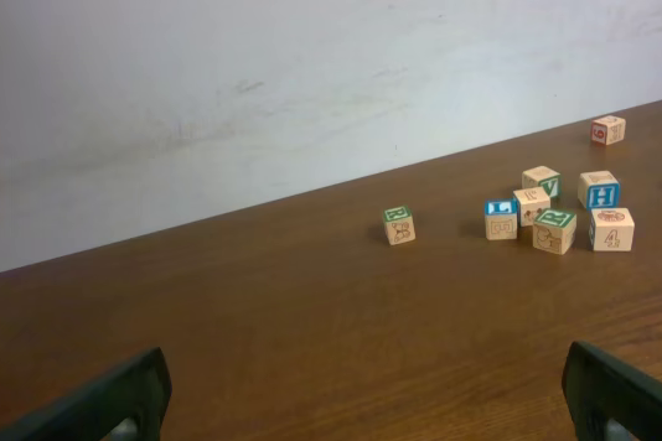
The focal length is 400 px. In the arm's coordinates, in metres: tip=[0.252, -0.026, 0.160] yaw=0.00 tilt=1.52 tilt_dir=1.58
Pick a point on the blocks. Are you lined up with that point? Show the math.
Blocks: at (554, 232)
Spot straight below the gripper: below the picture
Error right in the picture ≈ 0.148 m
Error up in the picture ≈ 0.257 m
Picture right, in the arm's axes = (cos(yaw), sin(yaw)) = (cos(0.00), sin(0.00)) = (1.000, 0.000)
Picture up, in the arm's axes = (-sin(yaw), cos(yaw)) = (0.000, 1.000)
Move = error right × picture right + error up × picture up = 0.148 × (1.000, 0.000) + 0.257 × (0.000, 1.000) = (0.148, 0.257) m
New position = tip + move = (0.252, -0.026) + (0.148, 0.257) = (0.400, 0.231) m
Length of the move = √(0.148² + 0.257²) = 0.297 m
Lined up (within 0.02 m)? 0.297 ≥ 0.02, so no
